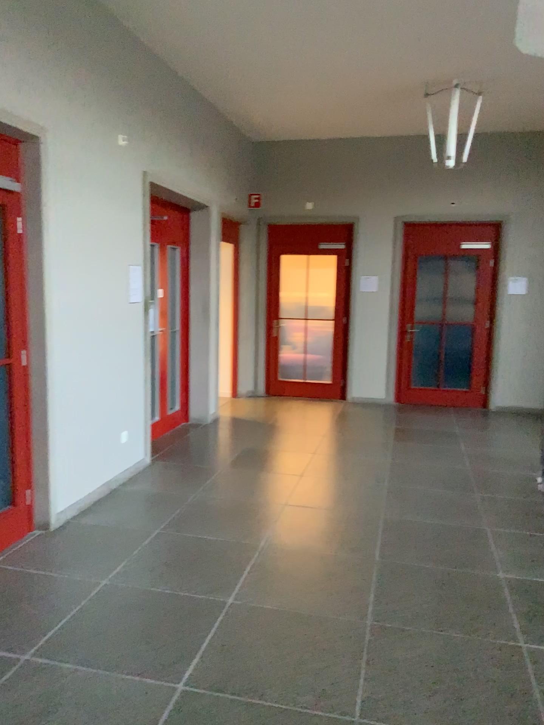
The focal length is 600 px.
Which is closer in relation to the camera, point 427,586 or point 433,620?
point 433,620

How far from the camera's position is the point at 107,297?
15.0 feet

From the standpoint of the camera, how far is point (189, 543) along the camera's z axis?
3.64 metres

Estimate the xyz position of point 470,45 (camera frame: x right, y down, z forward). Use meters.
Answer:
(1.52, -2.35, 4.57)

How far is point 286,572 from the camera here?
3320mm

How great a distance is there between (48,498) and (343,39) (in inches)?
155

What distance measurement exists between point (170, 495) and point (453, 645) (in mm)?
2372

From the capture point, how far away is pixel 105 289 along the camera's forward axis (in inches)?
177

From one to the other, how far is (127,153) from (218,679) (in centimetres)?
378

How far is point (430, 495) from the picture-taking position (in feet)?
15.0

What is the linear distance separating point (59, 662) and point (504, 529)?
2837 millimetres

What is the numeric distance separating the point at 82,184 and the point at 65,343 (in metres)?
1.08

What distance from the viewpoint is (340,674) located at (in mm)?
2482

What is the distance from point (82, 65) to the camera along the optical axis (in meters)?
4.00

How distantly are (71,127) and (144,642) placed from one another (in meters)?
3.09

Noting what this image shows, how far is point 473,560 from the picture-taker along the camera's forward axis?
3535 millimetres

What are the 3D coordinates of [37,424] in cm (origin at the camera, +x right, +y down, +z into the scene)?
(-144, 43, 370)

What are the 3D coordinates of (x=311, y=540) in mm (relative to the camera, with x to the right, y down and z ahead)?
(252, 1154, 3725)

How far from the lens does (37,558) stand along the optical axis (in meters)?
3.39
